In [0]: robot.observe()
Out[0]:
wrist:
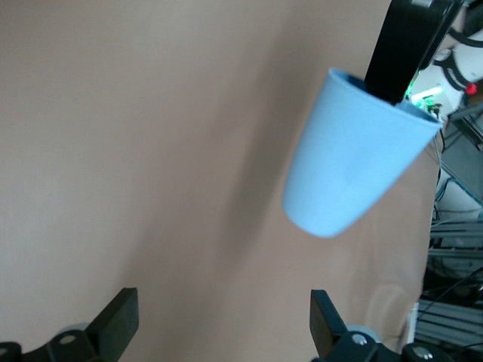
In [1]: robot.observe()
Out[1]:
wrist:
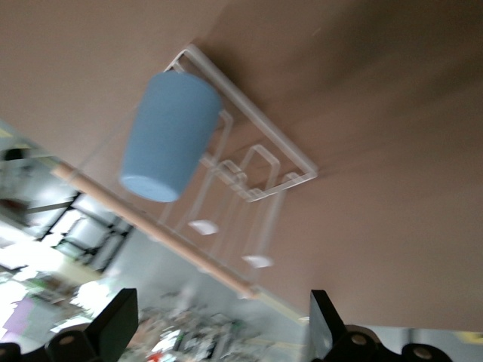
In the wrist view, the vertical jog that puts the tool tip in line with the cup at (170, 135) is 10 cm up.
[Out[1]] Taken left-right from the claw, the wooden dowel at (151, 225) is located 8 cm left.
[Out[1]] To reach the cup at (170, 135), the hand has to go left.
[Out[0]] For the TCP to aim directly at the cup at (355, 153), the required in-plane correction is 11 cm right and 8 cm up.
